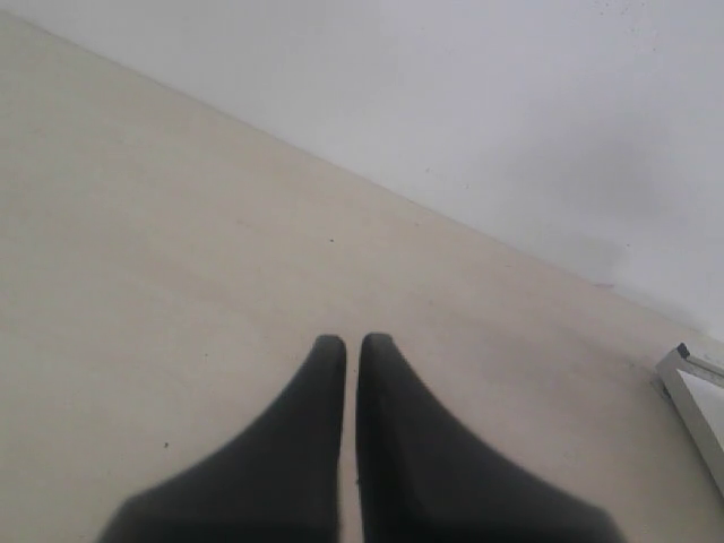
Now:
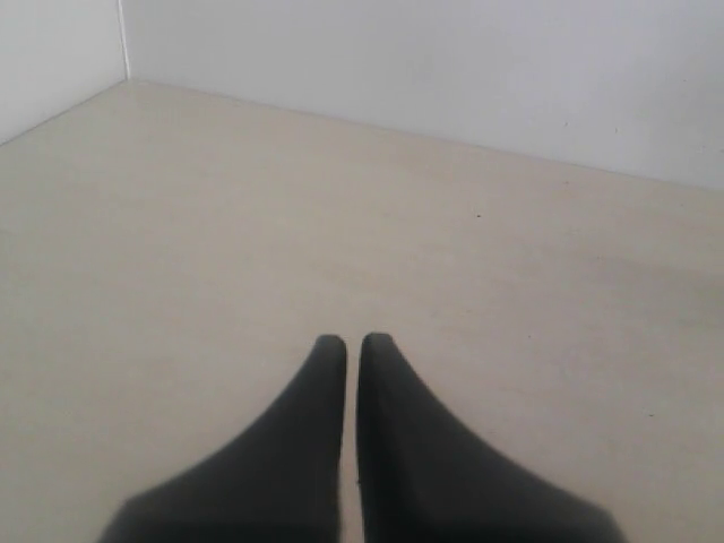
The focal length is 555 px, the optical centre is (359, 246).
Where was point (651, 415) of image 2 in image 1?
hidden
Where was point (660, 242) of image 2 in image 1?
[484, 303]
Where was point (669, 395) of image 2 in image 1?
hidden
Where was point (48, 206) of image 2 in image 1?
out of view
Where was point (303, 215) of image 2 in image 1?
[148, 211]
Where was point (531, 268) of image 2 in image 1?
[370, 309]
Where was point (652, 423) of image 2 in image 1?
hidden
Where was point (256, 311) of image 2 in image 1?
[67, 312]
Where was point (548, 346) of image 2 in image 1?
hidden
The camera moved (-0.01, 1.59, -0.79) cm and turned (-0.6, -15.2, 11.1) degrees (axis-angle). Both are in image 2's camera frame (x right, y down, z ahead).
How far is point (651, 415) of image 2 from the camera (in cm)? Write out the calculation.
Same point in image 1: hidden, so can't triangulate
Estimated depth: about 34.3 cm
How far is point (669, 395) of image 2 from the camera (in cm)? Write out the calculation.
Same point in image 1: hidden, so can't triangulate
Estimated depth: about 35.9 cm
